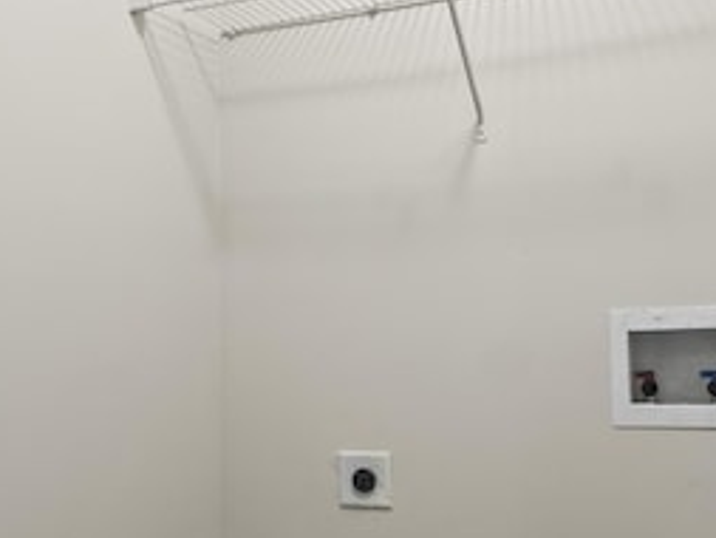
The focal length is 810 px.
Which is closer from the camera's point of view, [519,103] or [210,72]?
[519,103]

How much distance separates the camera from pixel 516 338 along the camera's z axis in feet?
5.17

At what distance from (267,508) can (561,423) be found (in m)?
0.70

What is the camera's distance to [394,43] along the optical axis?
1740mm

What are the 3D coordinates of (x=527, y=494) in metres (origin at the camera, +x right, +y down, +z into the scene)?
(0.34, 0.45, 1.55)

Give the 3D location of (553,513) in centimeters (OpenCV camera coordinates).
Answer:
(38, 48, 153)

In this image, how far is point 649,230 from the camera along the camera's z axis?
1489 mm

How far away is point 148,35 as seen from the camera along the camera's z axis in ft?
5.66

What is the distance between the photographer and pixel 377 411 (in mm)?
1695

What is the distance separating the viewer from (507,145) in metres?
1.61

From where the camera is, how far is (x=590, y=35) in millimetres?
1561

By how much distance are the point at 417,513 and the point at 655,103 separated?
93 cm

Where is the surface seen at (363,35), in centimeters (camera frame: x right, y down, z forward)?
(1, -49, 177)

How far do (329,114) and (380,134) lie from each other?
134 mm

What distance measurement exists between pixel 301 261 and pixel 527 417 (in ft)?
1.97

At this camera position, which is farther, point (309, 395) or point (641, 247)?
point (309, 395)

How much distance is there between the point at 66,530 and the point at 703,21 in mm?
1462

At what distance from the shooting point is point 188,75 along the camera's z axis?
1834 mm

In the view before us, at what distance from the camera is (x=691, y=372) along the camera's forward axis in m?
1.46

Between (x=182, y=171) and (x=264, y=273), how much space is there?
28cm
